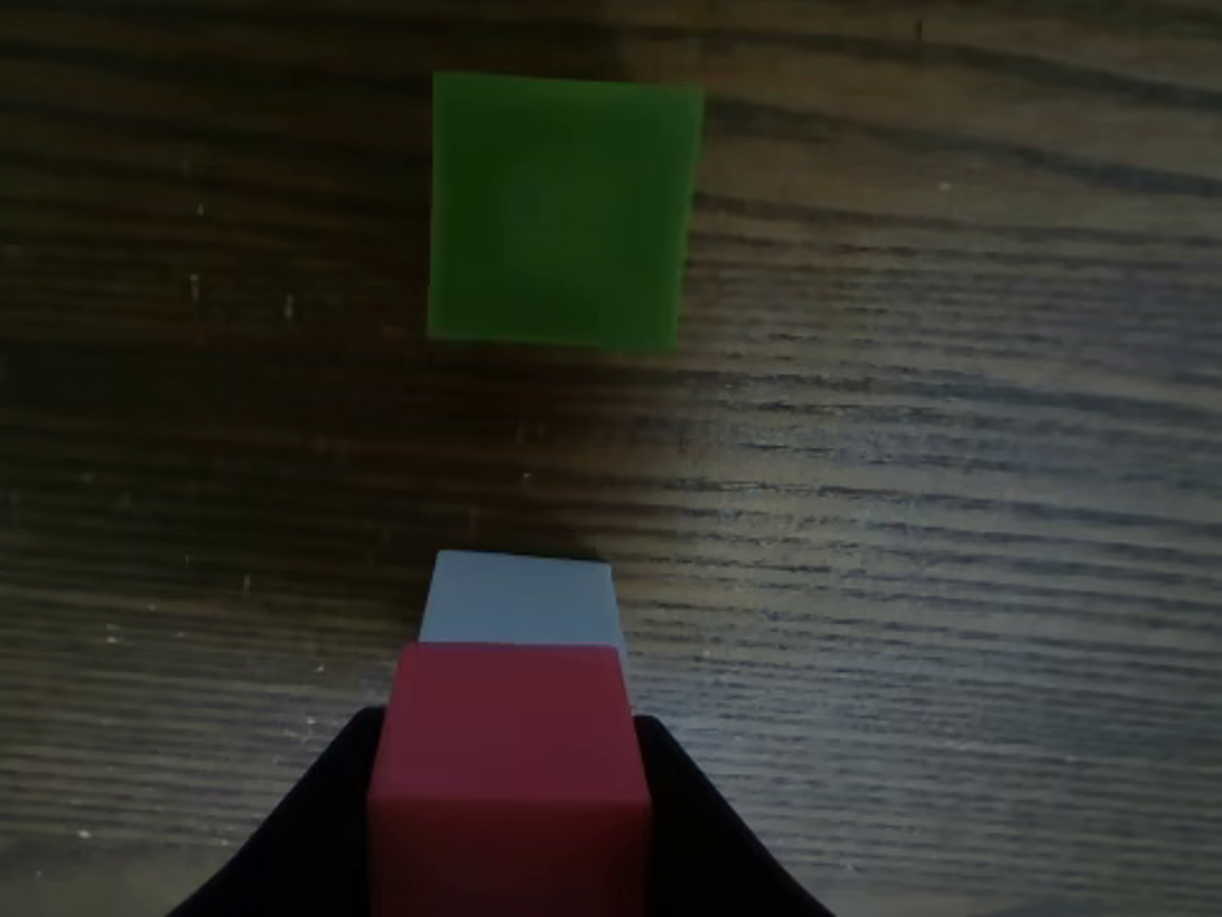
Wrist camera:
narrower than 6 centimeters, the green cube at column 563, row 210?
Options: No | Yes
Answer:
Yes
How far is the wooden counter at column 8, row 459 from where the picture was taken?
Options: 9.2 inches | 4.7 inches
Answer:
4.7 inches
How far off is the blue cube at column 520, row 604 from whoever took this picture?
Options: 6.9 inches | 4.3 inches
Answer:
4.3 inches
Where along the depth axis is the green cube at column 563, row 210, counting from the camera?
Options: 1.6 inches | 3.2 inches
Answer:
3.2 inches
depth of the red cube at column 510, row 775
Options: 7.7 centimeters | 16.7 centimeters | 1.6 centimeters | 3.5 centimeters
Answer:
7.7 centimeters
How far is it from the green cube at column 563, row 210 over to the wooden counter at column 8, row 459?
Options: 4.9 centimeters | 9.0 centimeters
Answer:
9.0 centimeters
